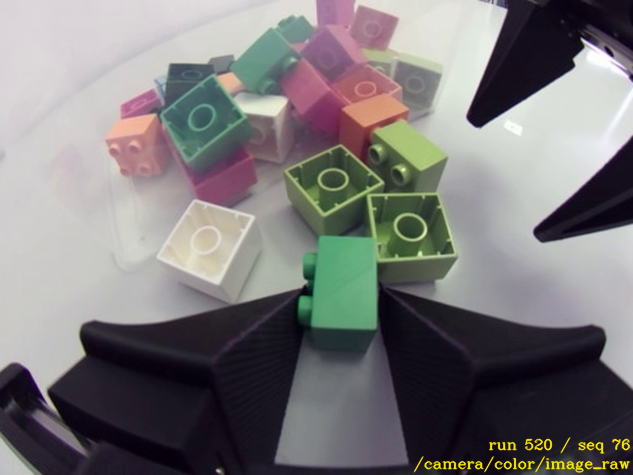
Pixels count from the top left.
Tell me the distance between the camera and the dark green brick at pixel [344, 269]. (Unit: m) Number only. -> 0.09
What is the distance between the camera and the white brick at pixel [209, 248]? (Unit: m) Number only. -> 0.11
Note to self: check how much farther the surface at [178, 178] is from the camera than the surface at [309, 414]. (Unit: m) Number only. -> 0.03
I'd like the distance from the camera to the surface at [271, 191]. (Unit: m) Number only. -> 0.15
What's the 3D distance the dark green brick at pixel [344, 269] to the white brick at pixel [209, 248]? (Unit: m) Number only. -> 0.06
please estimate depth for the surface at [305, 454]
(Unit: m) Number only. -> 0.09
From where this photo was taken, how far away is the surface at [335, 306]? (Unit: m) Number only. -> 0.09
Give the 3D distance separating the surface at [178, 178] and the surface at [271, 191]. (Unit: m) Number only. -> 0.05
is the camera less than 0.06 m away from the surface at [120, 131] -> No
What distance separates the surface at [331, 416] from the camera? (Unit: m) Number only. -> 0.09
